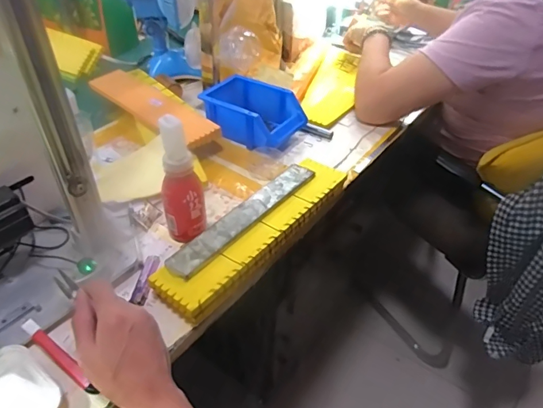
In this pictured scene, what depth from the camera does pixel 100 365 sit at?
417 mm

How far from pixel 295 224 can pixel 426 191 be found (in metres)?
0.57

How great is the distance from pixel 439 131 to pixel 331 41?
0.43 m

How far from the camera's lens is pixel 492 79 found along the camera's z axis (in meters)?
0.82

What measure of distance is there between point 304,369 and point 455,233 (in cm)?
59.4

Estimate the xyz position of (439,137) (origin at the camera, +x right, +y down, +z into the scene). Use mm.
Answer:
(390, -155, 1047)

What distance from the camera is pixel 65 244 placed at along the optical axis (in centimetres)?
60.8

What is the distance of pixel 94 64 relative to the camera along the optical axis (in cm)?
119.4

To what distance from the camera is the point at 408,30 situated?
137.9 cm

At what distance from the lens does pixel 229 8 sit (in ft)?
3.37

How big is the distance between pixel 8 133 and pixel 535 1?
846mm

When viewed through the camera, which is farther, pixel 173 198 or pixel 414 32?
pixel 414 32

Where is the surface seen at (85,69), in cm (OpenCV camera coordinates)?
(-52.2, -37.4, 117.5)

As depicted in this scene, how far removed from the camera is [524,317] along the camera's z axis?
93.4 centimetres

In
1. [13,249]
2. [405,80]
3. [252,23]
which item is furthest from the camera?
[252,23]

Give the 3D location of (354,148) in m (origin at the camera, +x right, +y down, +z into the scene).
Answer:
(0.159, -0.107, 0.855)

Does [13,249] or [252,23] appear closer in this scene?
[13,249]

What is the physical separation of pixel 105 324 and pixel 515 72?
2.601 ft

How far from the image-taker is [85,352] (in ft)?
1.38

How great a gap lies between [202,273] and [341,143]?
45.5 centimetres

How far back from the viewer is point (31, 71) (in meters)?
0.43

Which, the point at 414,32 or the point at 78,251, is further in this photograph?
the point at 414,32

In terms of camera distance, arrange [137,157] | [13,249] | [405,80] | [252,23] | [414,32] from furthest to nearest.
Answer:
[414,32]
[252,23]
[405,80]
[137,157]
[13,249]
